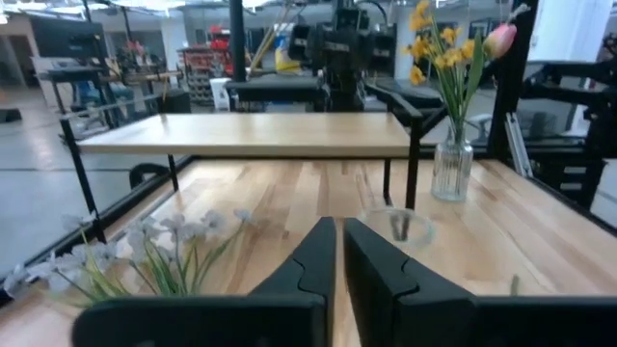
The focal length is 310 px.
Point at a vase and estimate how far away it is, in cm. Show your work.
Location: (455, 149)
Edge pixels: (448, 200), (456, 136)
Apparent size = √((456 - 448)² + (200 - 136)²) = 64 px
Real size ≈ 11.1 cm
Depth = focal length × real size / apparent size = 310 × 11.1 / 64 = 53.8 cm
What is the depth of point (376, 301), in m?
0.068
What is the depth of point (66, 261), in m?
0.365
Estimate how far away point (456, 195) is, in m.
0.535
